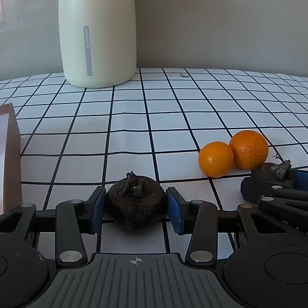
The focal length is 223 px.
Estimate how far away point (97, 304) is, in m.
0.042
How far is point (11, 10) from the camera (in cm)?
36.6
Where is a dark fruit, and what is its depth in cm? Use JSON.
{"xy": [135, 206], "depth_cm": 12.5}
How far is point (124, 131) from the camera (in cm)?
25.5
